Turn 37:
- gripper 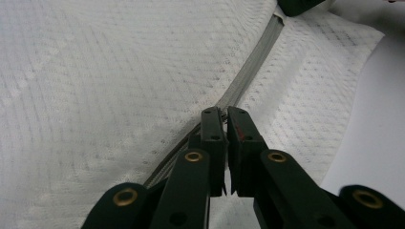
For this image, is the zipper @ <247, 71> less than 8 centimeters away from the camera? no
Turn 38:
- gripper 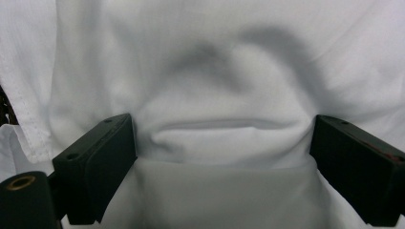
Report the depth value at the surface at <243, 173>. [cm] about 10.3 centimeters
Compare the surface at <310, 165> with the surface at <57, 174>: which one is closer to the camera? the surface at <57, 174>
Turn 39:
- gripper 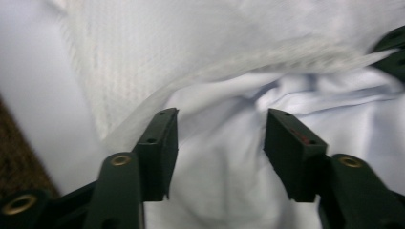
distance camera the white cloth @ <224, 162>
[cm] about 15.9 centimeters
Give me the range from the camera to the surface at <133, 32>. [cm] about 20.7 centimeters
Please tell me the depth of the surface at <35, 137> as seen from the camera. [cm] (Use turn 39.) about 18.4 centimeters
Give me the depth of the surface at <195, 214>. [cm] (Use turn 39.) about 16.1 centimeters
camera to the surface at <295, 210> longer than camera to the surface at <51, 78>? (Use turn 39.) no
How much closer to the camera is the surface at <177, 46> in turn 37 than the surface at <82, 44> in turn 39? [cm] 3.7 centimeters
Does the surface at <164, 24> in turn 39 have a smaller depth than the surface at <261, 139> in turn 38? no
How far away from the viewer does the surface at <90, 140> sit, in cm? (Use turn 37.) about 13.2 centimeters
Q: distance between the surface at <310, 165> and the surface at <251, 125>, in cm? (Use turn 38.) about 3.7 centimeters
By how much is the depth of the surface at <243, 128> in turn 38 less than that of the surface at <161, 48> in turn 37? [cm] 6.5 centimeters
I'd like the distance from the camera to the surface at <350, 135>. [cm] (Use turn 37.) about 15.9 centimeters
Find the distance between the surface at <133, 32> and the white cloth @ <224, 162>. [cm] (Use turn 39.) about 15.4 centimeters
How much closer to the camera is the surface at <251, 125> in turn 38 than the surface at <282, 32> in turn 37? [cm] 8.3 centimeters
